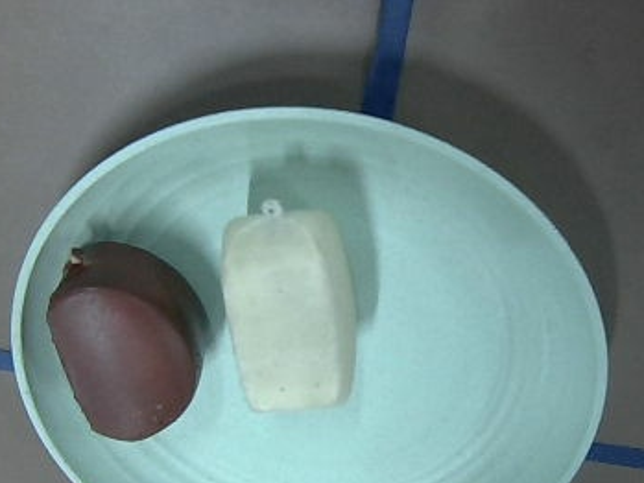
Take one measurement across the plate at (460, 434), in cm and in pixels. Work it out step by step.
True size ≈ 19.6 cm
Edges: (13, 349), (606, 349)
Apparent size = 606 - 13 = 593 px
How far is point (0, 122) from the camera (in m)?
0.269
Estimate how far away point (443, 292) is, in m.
0.294
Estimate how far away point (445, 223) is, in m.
0.279
